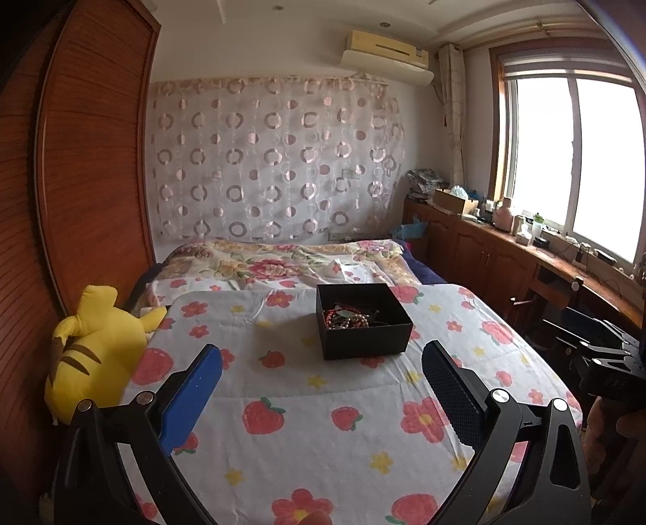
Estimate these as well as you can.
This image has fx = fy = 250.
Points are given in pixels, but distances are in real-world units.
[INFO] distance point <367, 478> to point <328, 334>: 0.6 feet
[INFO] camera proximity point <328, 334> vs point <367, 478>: Point <367, 478>
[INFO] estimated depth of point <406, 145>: 6.8 feet
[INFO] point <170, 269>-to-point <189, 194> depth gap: 2.6 feet
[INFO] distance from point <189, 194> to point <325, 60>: 5.5 feet
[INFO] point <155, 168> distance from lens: 5.4 feet
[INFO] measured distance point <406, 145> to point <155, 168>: 7.6 feet
